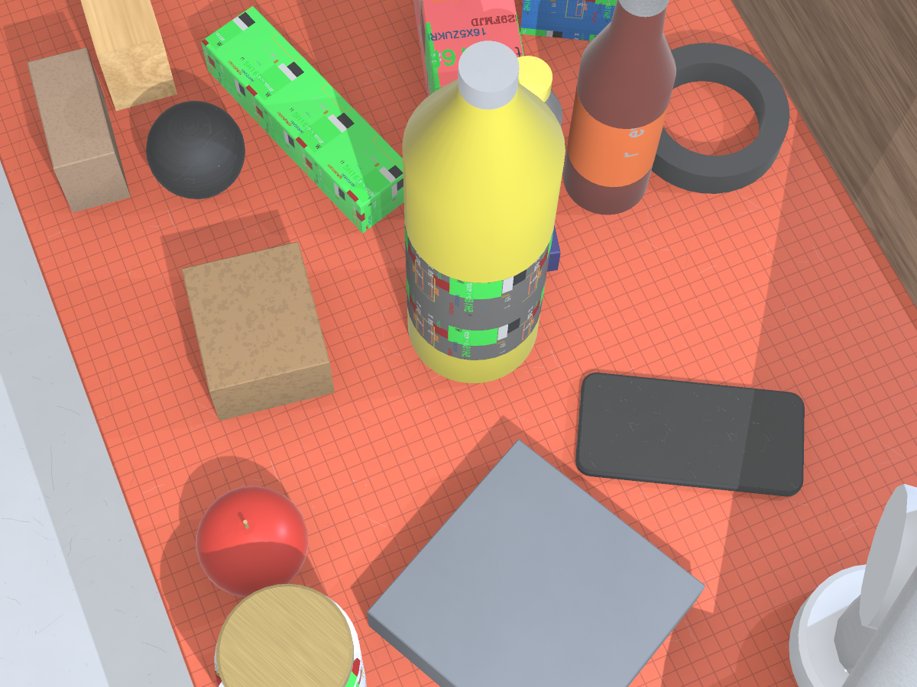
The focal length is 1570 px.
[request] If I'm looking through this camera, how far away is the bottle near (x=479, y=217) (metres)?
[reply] ~0.827 m.
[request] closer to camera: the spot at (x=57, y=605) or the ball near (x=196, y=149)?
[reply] The ball near (x=196, y=149).
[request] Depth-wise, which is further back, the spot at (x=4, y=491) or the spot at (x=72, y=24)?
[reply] The spot at (x=4, y=491).
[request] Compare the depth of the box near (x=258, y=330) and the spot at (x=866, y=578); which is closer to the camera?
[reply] The spot at (x=866, y=578).
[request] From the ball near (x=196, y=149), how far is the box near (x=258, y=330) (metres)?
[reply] ~0.135 m.
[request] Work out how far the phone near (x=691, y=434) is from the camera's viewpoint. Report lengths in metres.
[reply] ~1.021 m.
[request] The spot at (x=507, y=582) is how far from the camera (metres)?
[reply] ~0.948 m.
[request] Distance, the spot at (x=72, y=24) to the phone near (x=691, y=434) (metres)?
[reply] ~0.539 m.
